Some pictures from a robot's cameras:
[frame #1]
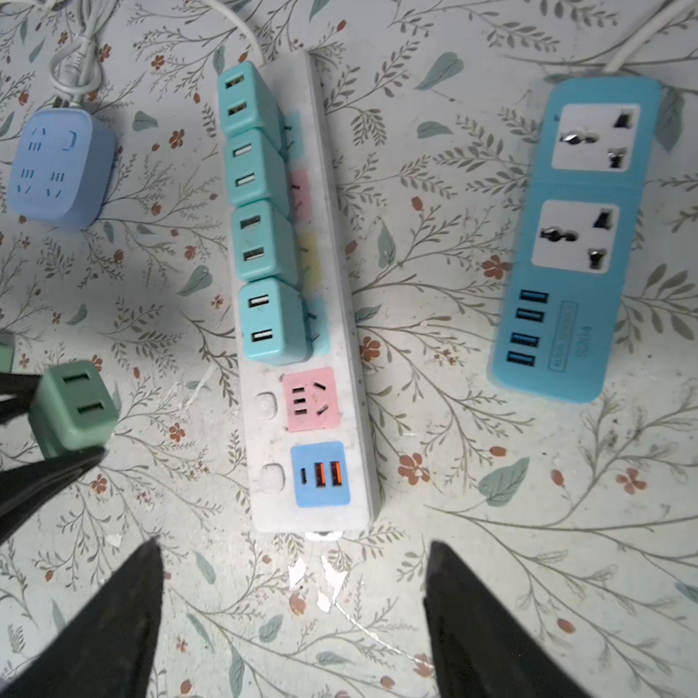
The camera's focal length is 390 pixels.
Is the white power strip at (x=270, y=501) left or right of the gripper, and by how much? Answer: Close to 0.5 inches left.
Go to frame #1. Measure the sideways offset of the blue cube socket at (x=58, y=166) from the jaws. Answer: It comes to 8.2 inches left.
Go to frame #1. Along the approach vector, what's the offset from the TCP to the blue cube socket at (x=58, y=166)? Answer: 12.6 inches or so.
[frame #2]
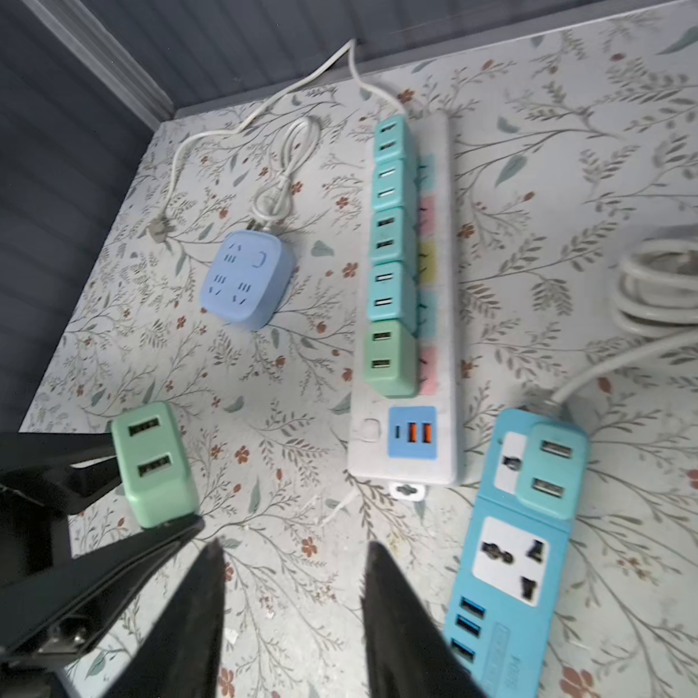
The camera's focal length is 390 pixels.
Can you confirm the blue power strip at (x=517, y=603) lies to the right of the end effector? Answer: yep
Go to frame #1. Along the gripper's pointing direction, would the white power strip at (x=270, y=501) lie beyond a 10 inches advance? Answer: nope
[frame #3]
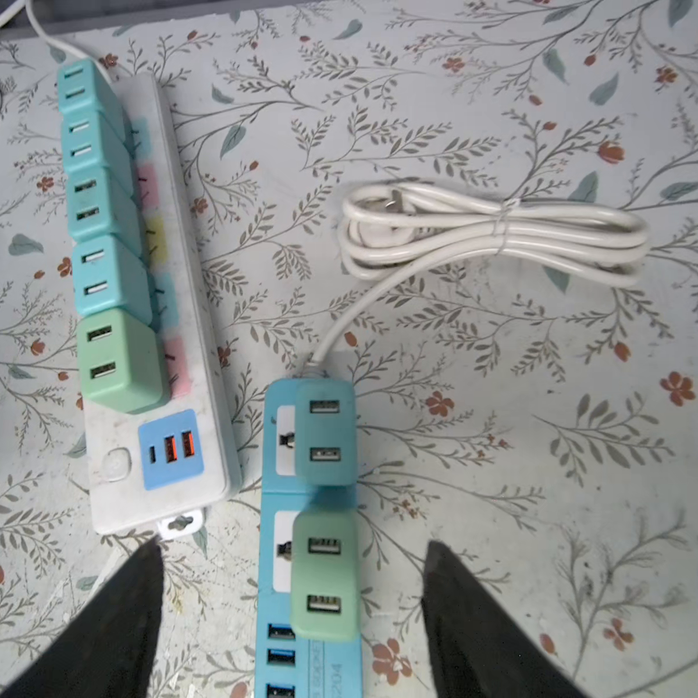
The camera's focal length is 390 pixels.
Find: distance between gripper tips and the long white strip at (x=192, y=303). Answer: Estimated at 6.8 inches.
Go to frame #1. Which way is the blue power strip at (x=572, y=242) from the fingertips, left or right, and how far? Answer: Maybe 5.7 inches right.
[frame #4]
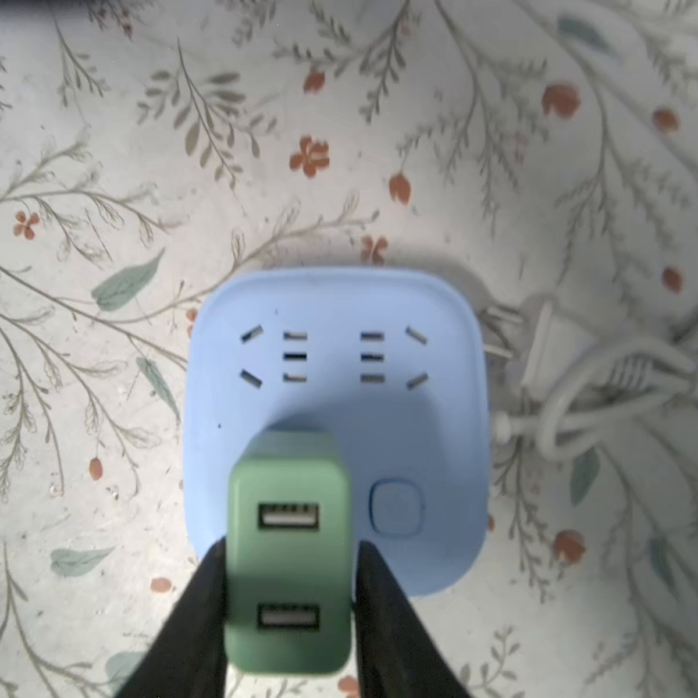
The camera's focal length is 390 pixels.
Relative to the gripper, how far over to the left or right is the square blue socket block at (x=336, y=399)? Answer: Close to 0.6 inches right.
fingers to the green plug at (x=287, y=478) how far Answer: Around 1.1 inches to the green plug at (x=287, y=478).
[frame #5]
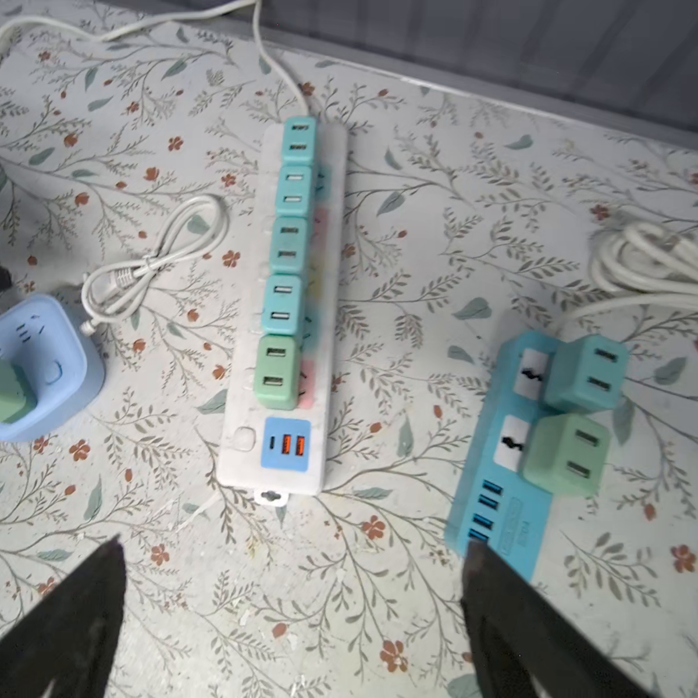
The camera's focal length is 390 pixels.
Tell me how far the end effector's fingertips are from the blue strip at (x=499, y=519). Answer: I estimate 8.8 inches.
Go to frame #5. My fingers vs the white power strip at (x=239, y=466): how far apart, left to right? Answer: 1.4 inches left, more or less.
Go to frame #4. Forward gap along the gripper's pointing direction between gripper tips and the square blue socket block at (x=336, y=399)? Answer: It's 1.7 inches.
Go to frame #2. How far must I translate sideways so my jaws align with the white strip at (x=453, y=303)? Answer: Approximately 4.8 inches right.
